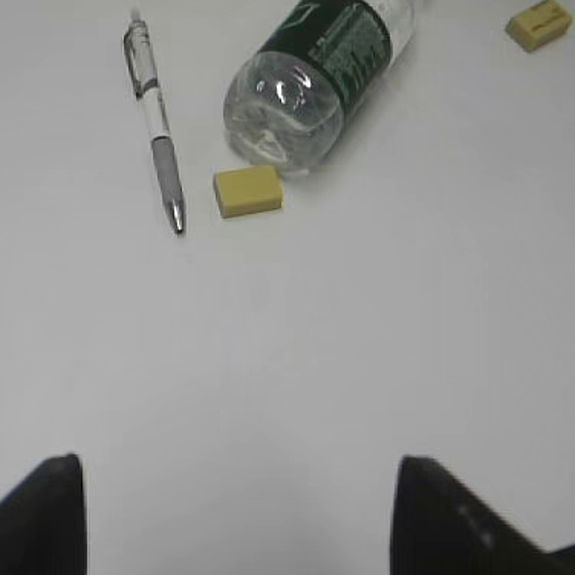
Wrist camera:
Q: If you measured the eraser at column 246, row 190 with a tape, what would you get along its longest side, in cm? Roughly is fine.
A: roughly 3 cm
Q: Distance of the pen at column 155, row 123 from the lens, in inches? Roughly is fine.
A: roughly 16 in
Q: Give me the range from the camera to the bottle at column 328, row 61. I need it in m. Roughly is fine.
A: roughly 0.36 m
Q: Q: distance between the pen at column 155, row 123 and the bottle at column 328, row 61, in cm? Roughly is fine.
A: roughly 9 cm
